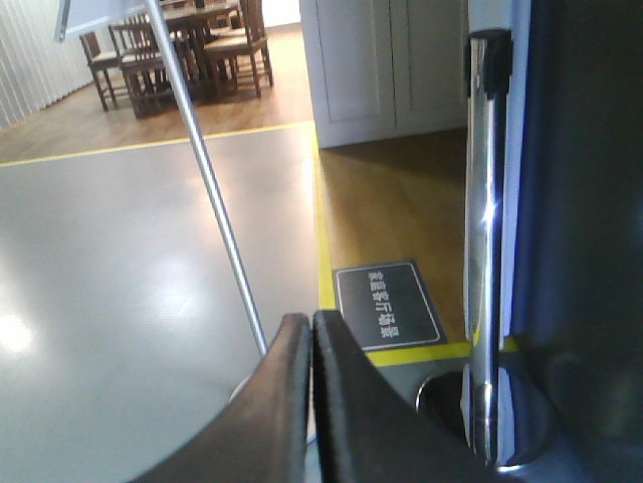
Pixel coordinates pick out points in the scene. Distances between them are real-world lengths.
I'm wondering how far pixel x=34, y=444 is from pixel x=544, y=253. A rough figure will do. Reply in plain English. The vector from pixel x=544, y=253 to pixel x=34, y=444 has a length of 1.3 metres.
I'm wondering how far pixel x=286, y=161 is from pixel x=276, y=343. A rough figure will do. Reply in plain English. The vector from pixel x=276, y=343 to pixel x=286, y=161 has a length of 2.8 metres.
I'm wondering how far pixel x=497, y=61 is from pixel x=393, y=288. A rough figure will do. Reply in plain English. The vector from pixel x=393, y=288 to pixel x=497, y=61 has a length of 1.0 metres.
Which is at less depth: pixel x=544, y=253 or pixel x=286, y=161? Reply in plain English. Measured from the camera, the closer of pixel x=544, y=253 and pixel x=286, y=161 is pixel x=544, y=253.
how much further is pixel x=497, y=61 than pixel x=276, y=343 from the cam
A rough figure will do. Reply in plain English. The additional distance from the camera to pixel x=497, y=61, beyond pixel x=276, y=343, is 0.7 metres.
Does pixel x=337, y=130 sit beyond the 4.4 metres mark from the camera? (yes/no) No.
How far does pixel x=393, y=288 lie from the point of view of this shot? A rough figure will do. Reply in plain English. The camera sees pixel x=393, y=288 at a depth of 1.7 metres.
